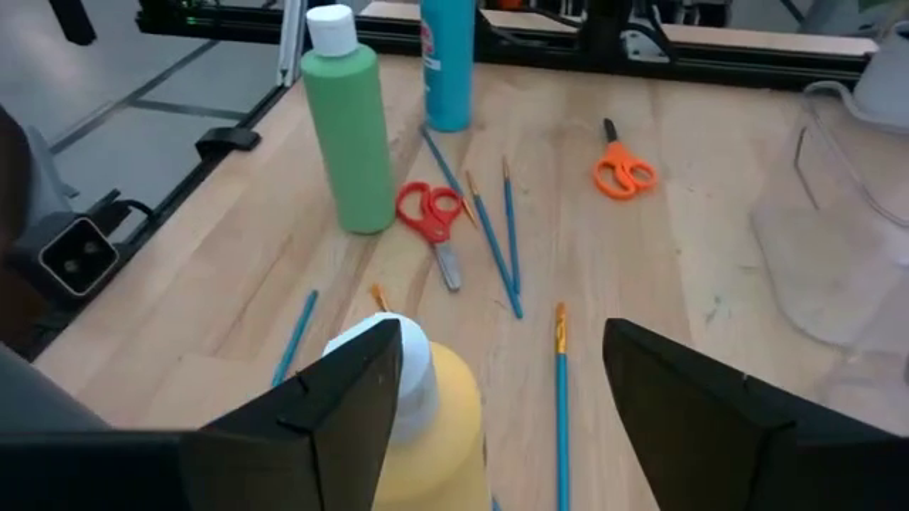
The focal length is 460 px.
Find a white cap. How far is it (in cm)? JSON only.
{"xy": [330, 30], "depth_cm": 27.0}
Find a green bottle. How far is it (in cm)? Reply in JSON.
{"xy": [338, 66], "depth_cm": 28.0}
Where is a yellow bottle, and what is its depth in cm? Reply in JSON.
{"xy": [433, 467], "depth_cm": 12.4}
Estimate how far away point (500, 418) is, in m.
0.270
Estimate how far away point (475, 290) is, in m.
0.336
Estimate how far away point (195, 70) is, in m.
2.464
